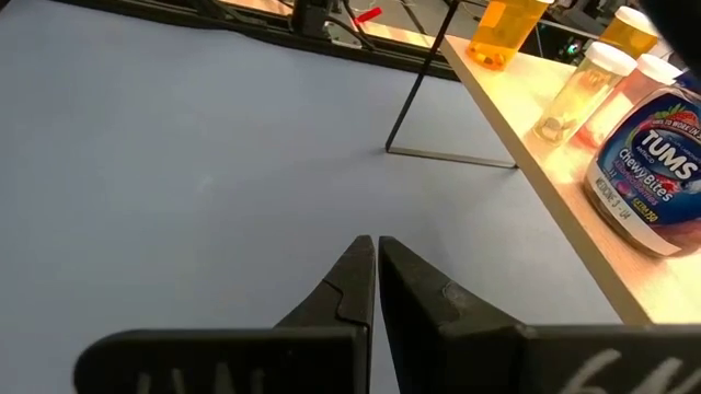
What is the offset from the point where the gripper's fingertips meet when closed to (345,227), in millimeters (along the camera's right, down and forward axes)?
(-13, 10, 225)

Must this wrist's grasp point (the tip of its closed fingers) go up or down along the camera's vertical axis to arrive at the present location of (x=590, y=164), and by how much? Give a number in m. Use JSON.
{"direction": "up", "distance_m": 0.037}

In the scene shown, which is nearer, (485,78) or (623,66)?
(623,66)

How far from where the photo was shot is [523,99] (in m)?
0.28

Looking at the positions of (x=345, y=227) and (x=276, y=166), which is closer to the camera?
(x=345, y=227)

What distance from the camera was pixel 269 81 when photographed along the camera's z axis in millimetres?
465

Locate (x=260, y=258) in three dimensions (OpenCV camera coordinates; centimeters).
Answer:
(-7.1, 5.0, 28.7)

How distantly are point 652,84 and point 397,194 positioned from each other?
224 millimetres

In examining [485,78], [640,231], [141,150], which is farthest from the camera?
[141,150]

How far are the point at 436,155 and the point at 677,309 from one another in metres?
0.31

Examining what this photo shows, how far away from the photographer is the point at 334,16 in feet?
1.81

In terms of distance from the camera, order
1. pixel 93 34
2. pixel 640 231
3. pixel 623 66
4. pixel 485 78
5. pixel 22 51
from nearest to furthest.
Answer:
pixel 640 231 → pixel 623 66 → pixel 485 78 → pixel 22 51 → pixel 93 34

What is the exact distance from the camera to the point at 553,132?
0.774 ft

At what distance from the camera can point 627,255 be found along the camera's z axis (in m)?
0.18

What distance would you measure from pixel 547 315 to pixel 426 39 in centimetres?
57.3

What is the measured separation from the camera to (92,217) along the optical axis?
10.63 inches

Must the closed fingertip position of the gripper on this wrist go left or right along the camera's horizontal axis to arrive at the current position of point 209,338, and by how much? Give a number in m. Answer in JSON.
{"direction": "left", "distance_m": 0.024}

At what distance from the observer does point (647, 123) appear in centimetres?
17.7

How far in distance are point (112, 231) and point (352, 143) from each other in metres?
0.26

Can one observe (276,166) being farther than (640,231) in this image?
Yes

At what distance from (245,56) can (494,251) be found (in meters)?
0.40

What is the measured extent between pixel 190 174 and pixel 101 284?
118mm

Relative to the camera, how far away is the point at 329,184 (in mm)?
366

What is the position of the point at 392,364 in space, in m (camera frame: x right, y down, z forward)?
(0.032, 0.122, 0.259)

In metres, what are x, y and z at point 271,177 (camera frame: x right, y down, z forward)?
(-0.075, -0.018, 0.349)

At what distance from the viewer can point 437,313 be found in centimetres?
6.3

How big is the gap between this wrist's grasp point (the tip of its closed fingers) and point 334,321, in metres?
0.05
